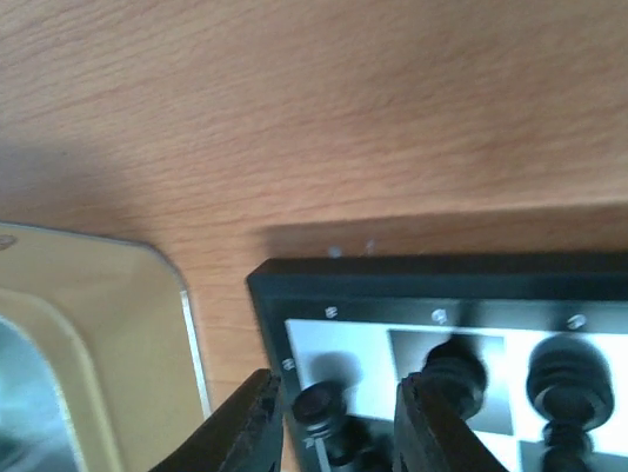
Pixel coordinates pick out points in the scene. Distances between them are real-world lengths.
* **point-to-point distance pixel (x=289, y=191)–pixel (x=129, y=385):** 8.8 centimetres
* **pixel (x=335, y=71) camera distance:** 12.5 centimetres
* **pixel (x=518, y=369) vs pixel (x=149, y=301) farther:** pixel (x=149, y=301)
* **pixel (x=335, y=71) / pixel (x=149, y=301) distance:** 10.5 centimetres
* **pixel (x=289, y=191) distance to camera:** 14.6 centimetres
